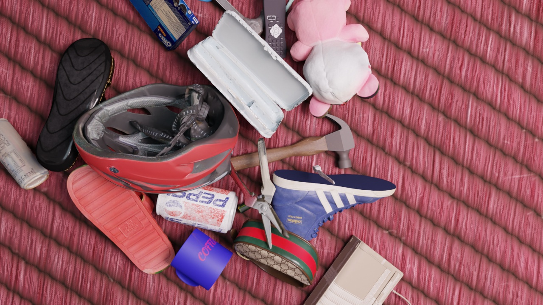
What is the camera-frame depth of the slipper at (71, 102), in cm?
72.5
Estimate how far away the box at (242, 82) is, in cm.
67.8
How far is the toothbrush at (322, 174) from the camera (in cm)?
63.8
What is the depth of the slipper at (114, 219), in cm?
73.3
